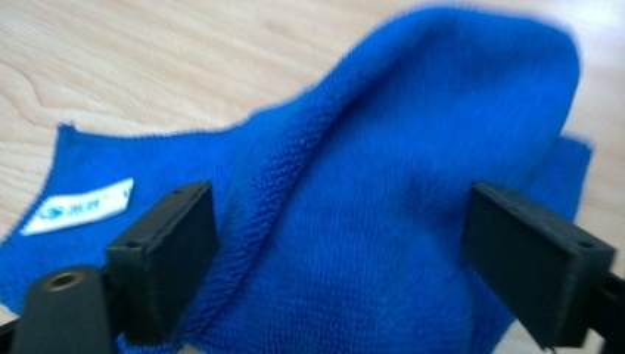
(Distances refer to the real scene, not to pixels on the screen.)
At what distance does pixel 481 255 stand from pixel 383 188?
0.108ft

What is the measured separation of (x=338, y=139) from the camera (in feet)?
0.371

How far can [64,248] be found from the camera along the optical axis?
0.364 feet

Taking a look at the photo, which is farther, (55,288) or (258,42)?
(258,42)

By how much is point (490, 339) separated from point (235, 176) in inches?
3.99

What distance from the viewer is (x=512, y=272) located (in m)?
0.076

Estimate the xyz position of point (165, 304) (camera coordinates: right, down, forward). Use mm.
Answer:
(-30, 26, 65)

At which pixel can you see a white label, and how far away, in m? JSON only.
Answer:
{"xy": [78, 205], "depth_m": 0.135}

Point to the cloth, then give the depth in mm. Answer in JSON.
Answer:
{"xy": [383, 183], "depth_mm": 102}

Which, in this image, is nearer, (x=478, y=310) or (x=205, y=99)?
(x=478, y=310)

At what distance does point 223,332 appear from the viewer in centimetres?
9.0

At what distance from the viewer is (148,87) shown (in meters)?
0.170

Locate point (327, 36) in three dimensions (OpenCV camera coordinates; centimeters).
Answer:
(1.0, -8.4, 19.2)

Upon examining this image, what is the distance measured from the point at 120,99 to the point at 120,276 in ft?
0.450

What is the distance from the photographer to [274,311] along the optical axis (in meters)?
0.091

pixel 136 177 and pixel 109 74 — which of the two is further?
pixel 109 74

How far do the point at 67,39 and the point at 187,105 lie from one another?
9.6cm

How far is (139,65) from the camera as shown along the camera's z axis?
0.585ft

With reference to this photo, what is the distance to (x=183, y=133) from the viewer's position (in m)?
0.155
